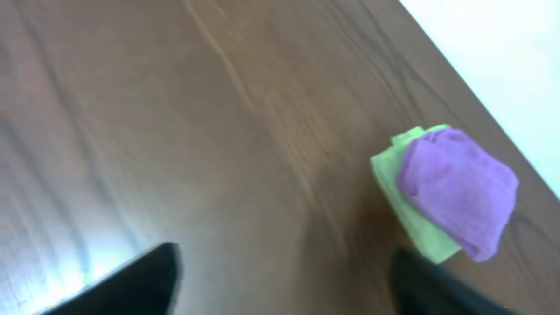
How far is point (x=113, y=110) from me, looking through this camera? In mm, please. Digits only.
334
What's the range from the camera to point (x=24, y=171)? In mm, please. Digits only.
294
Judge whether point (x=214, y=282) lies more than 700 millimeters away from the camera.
no
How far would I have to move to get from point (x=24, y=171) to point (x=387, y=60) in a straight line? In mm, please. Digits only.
495
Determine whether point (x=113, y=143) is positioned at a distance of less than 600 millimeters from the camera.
yes
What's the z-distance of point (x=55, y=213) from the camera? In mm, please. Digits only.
288
